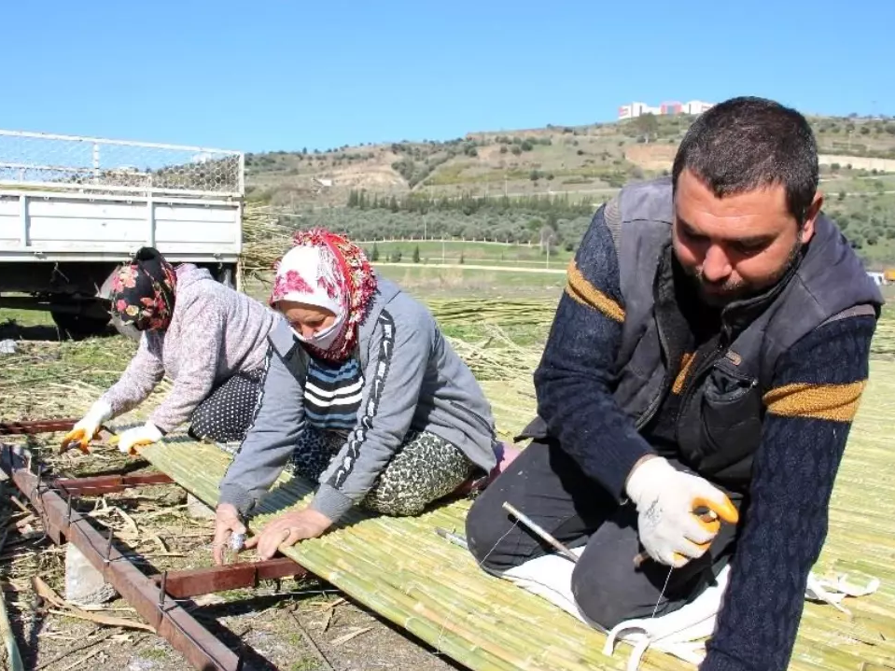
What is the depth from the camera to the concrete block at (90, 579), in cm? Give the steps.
Opposite edges: (66, 544), (114, 597)
Physical span across the view ≈ 22.8 cm
Apparent span = √((114 - 66)² + (597 - 544)²) = 72 px
Focal length ≈ 940 px
Distance = focal length × physical span / apparent span = 940 × 22.8 / 72 = 297.7 cm
